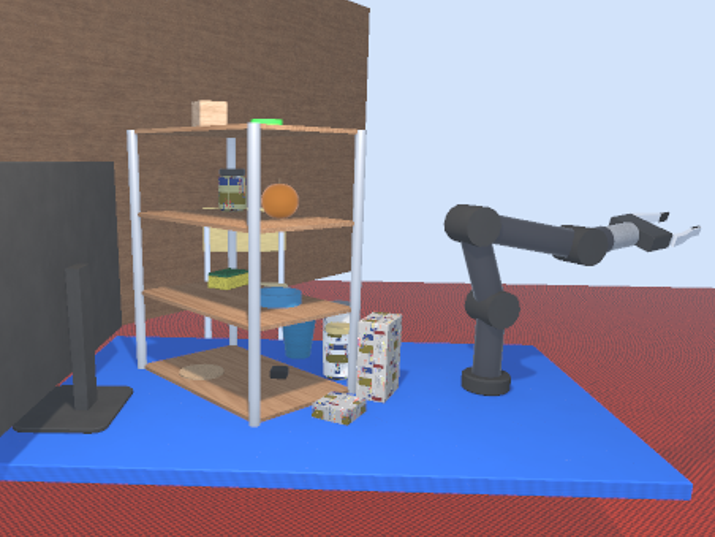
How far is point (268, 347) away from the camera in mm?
1617

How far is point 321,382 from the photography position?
135.1 centimetres

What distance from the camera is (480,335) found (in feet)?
4.423

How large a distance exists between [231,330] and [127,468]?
25.96 inches

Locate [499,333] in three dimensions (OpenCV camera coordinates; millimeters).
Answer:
(289, 140, 1339)

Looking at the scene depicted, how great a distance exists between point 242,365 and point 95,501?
932 millimetres

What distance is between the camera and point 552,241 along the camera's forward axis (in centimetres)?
133.1

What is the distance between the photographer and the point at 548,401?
4.346ft

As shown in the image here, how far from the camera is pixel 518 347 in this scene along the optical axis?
1.710 metres

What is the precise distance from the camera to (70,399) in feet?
3.874

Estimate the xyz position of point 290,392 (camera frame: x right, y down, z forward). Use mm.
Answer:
(-141, 259, 1286)

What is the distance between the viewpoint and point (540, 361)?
1.593 m

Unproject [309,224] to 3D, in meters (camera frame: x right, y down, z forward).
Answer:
(-0.094, -0.079, 1.191)

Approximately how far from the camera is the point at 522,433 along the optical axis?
1.159 meters
